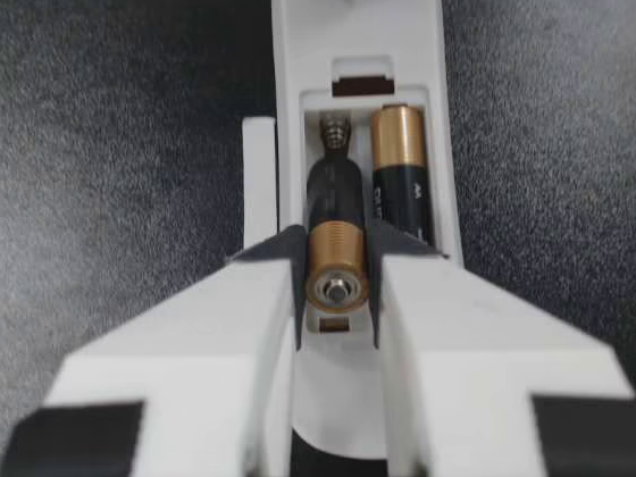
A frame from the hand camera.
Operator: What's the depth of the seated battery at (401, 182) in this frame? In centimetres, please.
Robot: 17.7 centimetres.
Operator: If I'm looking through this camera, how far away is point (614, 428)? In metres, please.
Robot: 0.059 metres.
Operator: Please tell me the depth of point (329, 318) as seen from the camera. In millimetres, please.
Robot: 166 millimetres.
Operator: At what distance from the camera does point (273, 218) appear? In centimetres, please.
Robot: 19.8 centimetres.
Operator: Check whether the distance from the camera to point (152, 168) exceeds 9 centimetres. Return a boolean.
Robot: True
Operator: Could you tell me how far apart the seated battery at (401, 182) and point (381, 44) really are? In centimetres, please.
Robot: 3.7 centimetres.
